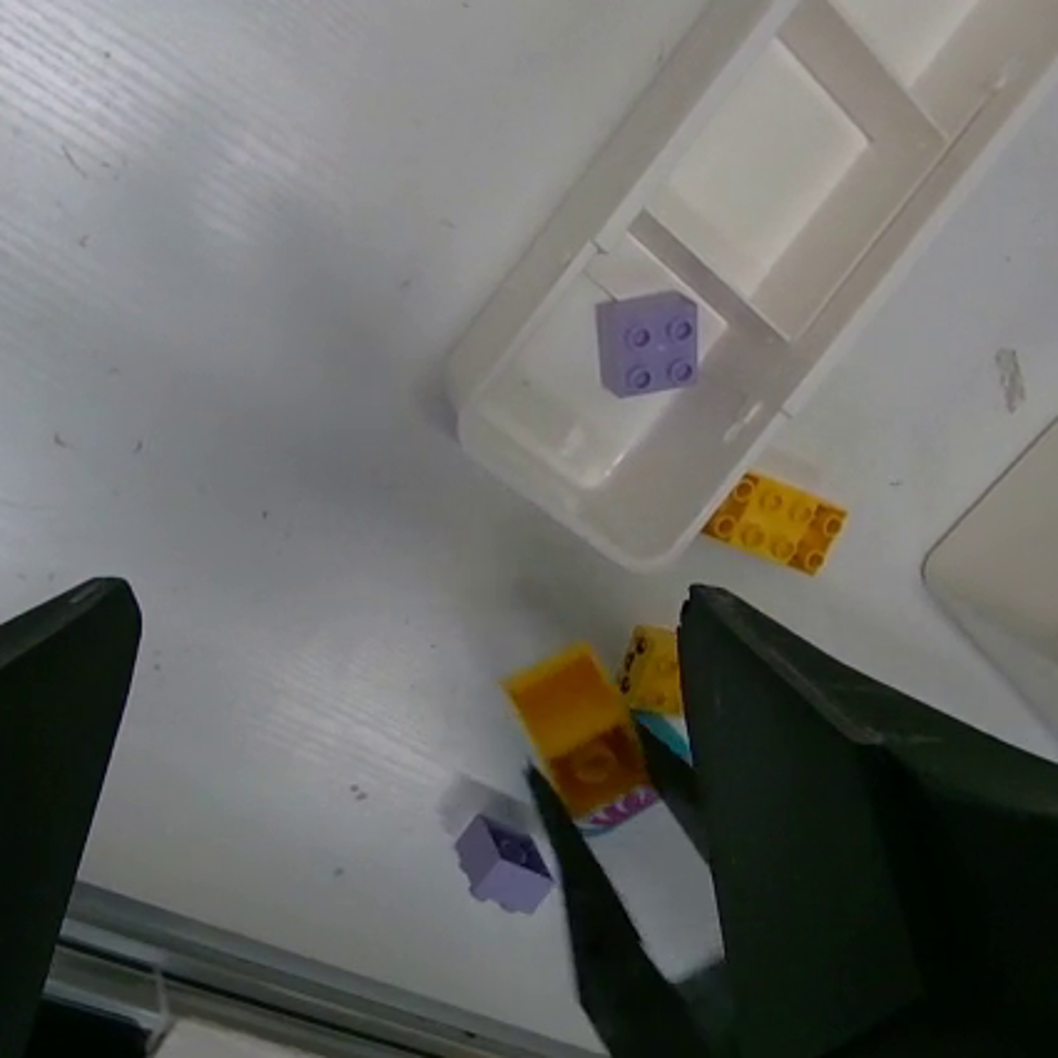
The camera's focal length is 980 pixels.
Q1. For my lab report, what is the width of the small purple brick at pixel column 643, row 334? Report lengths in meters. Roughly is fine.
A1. I'd say 0.03m.

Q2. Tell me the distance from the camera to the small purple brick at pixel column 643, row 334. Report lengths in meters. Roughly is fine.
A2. Roughly 0.35m.

